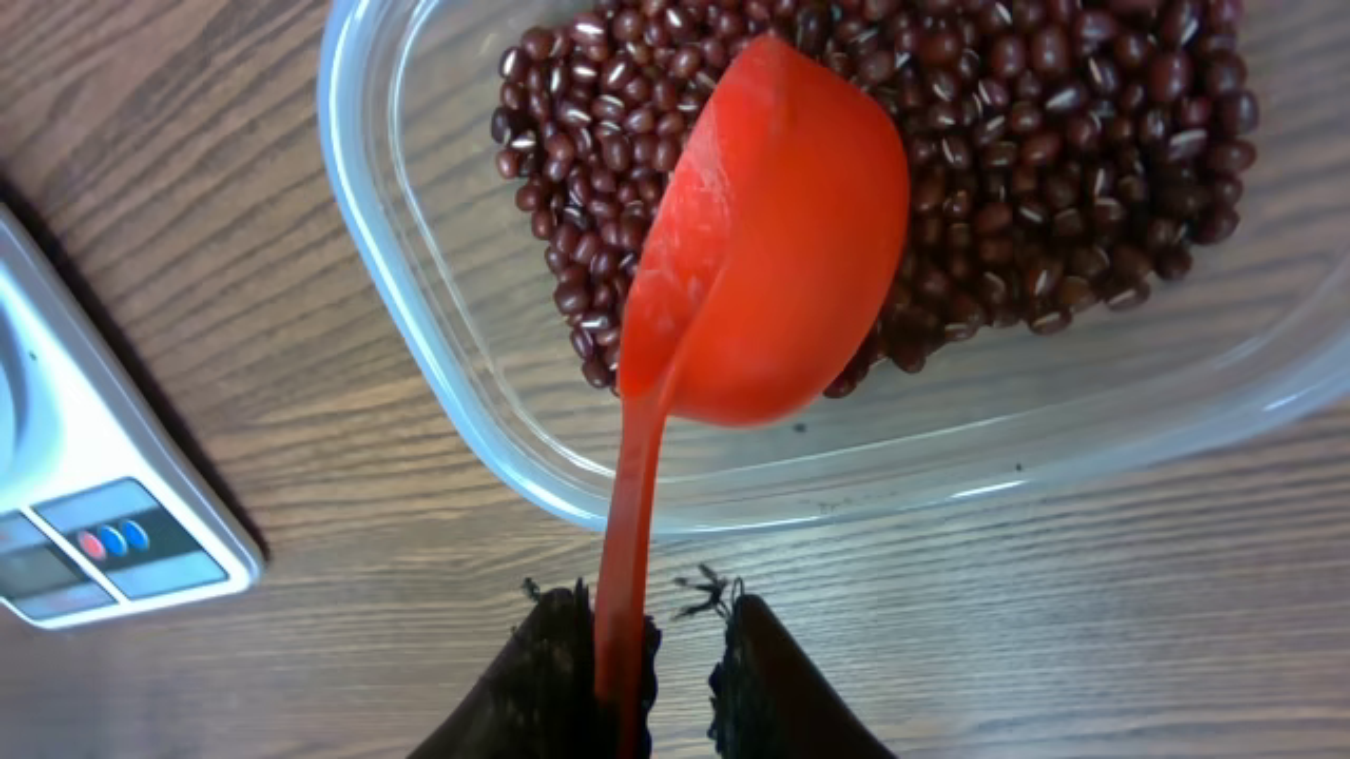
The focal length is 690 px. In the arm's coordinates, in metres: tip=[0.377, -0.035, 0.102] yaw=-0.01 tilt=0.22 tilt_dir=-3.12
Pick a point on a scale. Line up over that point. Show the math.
Scale: pixel (106, 528)
Spot straight below the gripper: (758, 341)
Offset right in the image ≈ -0.249 m
Offset up in the image ≈ -0.097 m
Image right, in the arm's axes = (cos(yaw), sin(yaw)) = (cos(-0.01), sin(-0.01)) = (1.000, -0.010)
Image up, in the arm's axes = (-sin(yaw), cos(yaw)) = (0.010, 1.000)
Move = offset right * image right + offset up * image up = -0.249 * (1.000, -0.010) + (-0.097) * (0.010, 1.000) = (-0.250, -0.095) m
Target = tip + move = (0.377, -0.035) + (-0.250, -0.095) = (0.127, -0.130) m
Distance to move = sqrt((-0.250)^2 + (-0.095)^2) = 0.267 m
Lined up to begin with (within 0.02 m)? 0.267 >= 0.02, so no
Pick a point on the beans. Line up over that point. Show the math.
Beans: pixel (1055, 148)
Spot straight below the gripper: (758, 341)
Offset right in the image ≈ 0.056 m
Offset up in the image ≈ 0.057 m
Image right, in the arm's axes = (cos(yaw), sin(yaw)) = (cos(-0.01), sin(-0.01)) = (1.000, -0.010)
Image up, in the arm's axes = (-sin(yaw), cos(yaw)) = (0.010, 1.000)
Move = offset right * image right + offset up * image up = 0.056 * (1.000, -0.010) + 0.057 * (0.010, 1.000) = (0.057, 0.056) m
Target = tip + move = (0.377, -0.035) + (0.057, 0.056) = (0.434, 0.021) m
Distance to move = sqrt(0.057^2 + 0.056^2) = 0.080 m
Lined up to begin with (within 0.02 m)? 0.080 >= 0.02, so no
